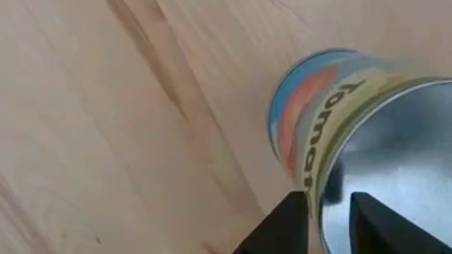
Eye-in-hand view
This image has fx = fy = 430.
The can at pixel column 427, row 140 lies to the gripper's right.
